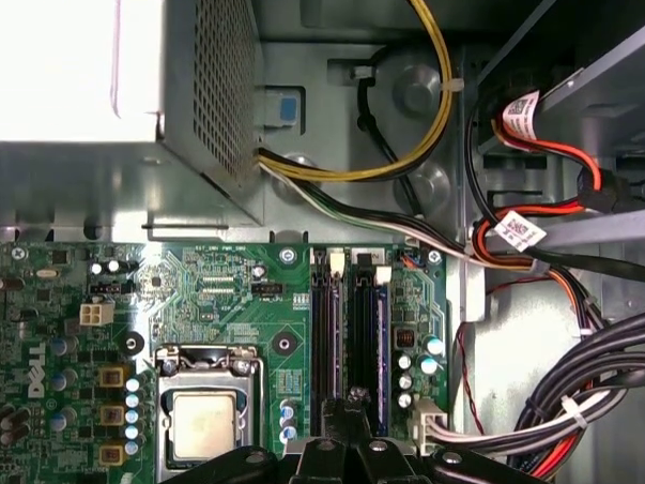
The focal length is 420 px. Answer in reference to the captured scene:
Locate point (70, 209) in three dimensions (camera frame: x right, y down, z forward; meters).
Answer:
(-0.093, -0.012, 0.154)

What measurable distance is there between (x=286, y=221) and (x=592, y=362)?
5.81 inches

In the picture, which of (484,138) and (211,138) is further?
(484,138)

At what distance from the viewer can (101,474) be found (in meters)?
0.20

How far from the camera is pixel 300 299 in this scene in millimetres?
211

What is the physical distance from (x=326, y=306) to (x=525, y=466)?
104 millimetres

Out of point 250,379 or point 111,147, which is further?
point 250,379

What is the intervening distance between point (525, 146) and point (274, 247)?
0.393ft

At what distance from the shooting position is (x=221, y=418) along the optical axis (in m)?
0.20

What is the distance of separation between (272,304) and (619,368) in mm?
146

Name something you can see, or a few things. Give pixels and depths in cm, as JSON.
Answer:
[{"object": "ram stick", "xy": [354, 332], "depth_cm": 20.2}]

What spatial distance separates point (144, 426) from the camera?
7.88 inches

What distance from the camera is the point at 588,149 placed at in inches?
8.21

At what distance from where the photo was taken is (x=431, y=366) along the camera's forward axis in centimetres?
20.2

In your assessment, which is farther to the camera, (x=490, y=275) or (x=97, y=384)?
(x=490, y=275)

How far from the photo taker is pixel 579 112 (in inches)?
6.31

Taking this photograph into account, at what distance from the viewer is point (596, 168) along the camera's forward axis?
0.14 meters

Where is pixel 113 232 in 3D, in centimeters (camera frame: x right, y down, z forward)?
(-10.7, -0.5, 21.5)
